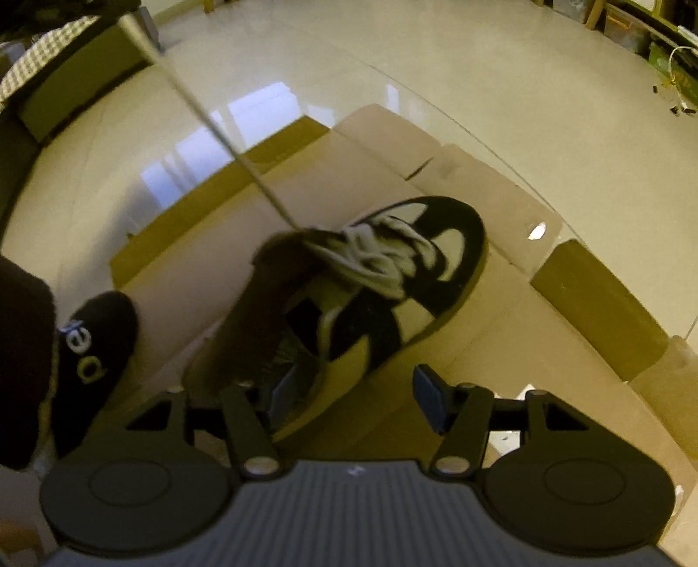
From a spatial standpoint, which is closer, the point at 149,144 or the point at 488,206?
the point at 488,206

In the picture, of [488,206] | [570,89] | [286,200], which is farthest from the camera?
[570,89]

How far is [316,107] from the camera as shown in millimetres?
406

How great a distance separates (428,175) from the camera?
0.976 feet

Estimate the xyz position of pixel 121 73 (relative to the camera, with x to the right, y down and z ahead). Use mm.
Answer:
(-834, -763, 704)

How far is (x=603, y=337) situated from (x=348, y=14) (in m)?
0.965

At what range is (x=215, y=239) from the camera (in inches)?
12.15

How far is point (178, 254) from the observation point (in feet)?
0.999

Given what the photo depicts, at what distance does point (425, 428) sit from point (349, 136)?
1.032 feet

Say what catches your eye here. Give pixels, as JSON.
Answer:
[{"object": "black-and-white shoe", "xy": [371, 283]}]

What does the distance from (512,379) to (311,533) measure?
8.66 inches

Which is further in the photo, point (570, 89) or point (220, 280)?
point (570, 89)

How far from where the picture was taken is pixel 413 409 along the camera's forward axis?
21.5 cm

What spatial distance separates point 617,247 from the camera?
263 millimetres

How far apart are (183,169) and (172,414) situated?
1.363 feet

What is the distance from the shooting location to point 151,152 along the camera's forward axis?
1.375 feet

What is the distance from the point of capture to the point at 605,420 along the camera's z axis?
18.9cm

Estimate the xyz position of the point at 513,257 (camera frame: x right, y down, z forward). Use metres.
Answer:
(0.131, -0.029, 0.253)
